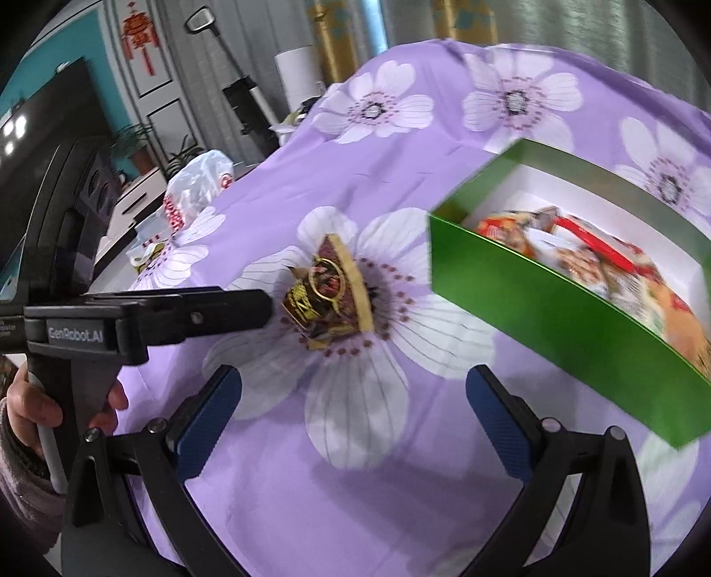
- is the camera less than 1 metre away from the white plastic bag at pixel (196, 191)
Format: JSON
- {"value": true}
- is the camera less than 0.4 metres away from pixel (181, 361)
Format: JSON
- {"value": true}
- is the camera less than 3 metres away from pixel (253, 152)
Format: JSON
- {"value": true}
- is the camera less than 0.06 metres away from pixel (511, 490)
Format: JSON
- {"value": false}
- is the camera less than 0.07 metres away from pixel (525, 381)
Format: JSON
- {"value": false}
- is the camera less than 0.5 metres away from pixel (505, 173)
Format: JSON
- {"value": true}
